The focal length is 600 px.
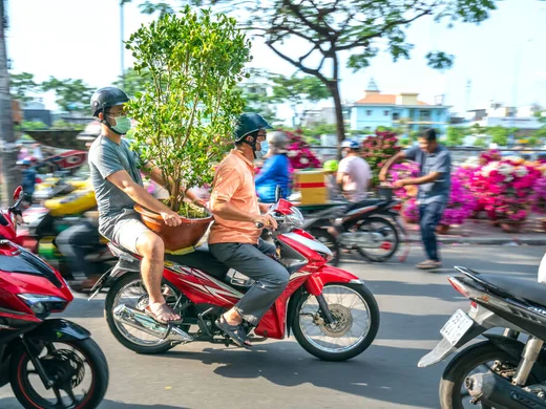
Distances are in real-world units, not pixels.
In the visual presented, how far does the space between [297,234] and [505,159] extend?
735cm

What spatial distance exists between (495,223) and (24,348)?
8698mm

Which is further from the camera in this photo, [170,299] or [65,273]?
[65,273]

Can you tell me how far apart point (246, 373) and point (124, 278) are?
45.3 inches

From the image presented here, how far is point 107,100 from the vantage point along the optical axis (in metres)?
4.08

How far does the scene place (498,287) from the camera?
3.04m

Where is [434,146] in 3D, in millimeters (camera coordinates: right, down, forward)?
(1922, -695, 7183)

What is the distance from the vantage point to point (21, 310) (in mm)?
3166

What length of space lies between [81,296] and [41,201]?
4.79ft

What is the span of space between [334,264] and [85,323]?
3270 millimetres

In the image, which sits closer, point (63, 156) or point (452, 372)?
point (452, 372)

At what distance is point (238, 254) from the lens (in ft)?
13.6

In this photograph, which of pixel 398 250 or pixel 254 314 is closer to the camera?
pixel 254 314

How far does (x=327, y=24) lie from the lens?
11859mm

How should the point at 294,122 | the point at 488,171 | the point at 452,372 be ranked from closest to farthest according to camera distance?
1. the point at 452,372
2. the point at 488,171
3. the point at 294,122

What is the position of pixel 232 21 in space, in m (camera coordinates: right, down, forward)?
(-0.29, -1.31, 4.27)

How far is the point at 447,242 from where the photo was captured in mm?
9359

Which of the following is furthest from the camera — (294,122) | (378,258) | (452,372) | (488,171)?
(294,122)

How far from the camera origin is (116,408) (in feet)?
12.0

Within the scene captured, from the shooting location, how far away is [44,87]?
3953 cm

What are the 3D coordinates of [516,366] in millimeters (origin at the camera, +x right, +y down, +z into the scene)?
(1250, 835, 3107)

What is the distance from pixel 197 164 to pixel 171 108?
0.43 metres

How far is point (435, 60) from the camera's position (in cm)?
1228
